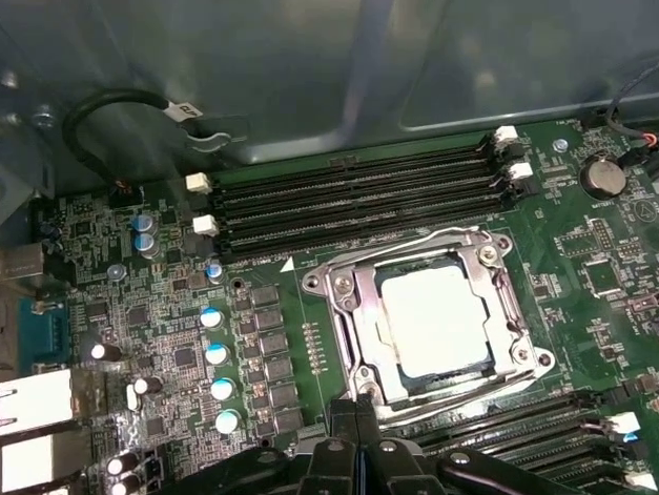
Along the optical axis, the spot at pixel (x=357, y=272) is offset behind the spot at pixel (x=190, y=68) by 4.1 cm.
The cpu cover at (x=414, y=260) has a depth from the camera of 19.1 cm.
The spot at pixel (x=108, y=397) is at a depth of 16.3 cm.
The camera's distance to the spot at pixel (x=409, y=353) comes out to 17.3 cm.
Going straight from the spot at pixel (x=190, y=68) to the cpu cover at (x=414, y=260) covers 12.0 cm.
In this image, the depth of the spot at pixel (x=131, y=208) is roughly 18.9 cm.
